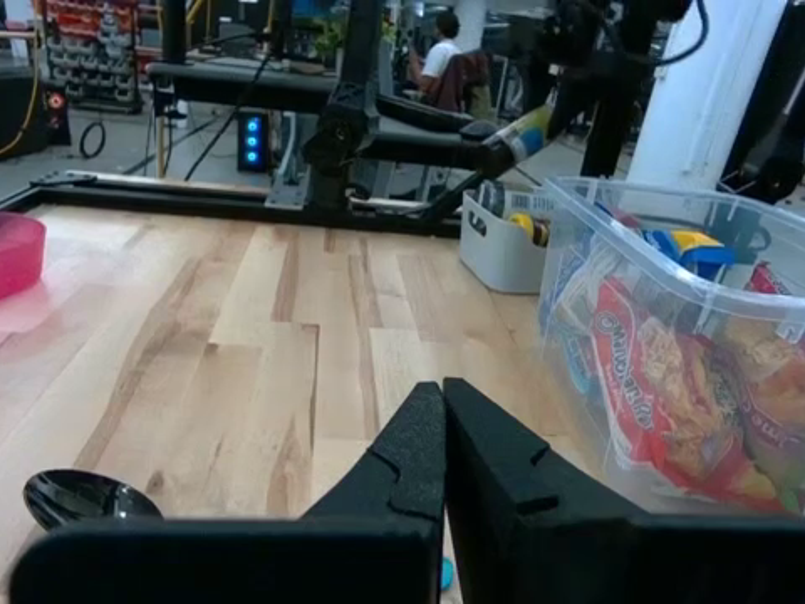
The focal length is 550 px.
20 centimetres forward along the gripper axis — would that still leave it short of the spoon at x=71, y=495?
Answer:
nope
Q: Based on the wrist camera image, which vertical direction must the end effector shift to point directly at the spoon at x=71, y=495?
Answer:
down
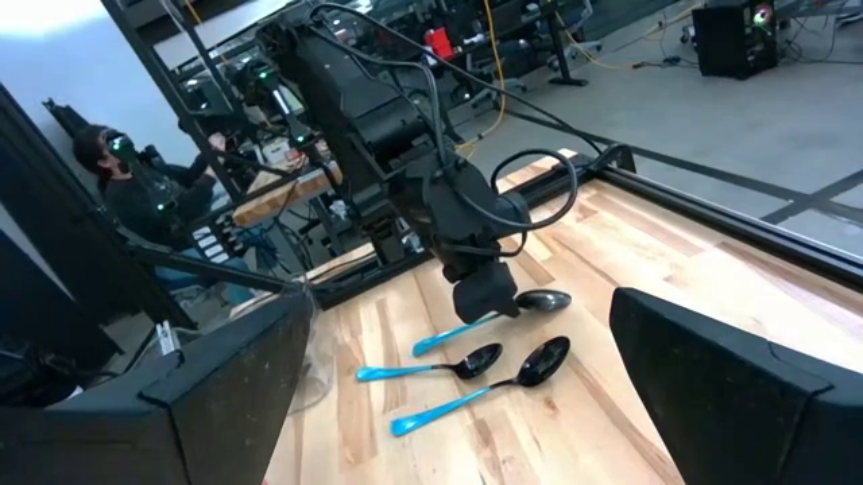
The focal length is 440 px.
16 centimetres forward along the gripper axis — would that still leave it short of the blue-handled spoon at x=544, y=361?
Answer:
yep
Q: Based on the wrist camera image, which vertical direction must the end effector shift to point directly at the blue-handled spoon at x=544, y=361?
Answer:
down
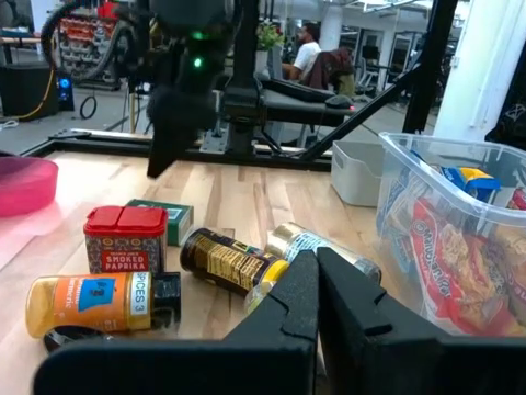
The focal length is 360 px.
8 centimetres forward along the gripper axis — would that still leave it short of the bottle at x=113, y=302?
Answer:
yep
Q: Based on the wrist camera image, which vertical direction must the end effector shift to point directly at the bottle at x=113, y=302?
Answer:
down
